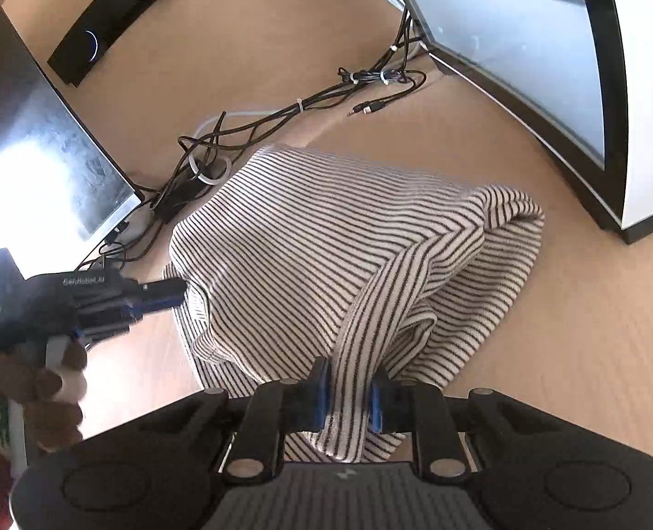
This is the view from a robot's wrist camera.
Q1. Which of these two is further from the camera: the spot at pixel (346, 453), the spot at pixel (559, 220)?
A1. The spot at pixel (559, 220)

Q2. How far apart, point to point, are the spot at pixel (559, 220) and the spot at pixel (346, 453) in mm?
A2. Around 180 mm

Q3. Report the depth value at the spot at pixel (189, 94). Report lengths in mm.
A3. Around 445 mm

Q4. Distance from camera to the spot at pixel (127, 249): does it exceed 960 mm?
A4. No

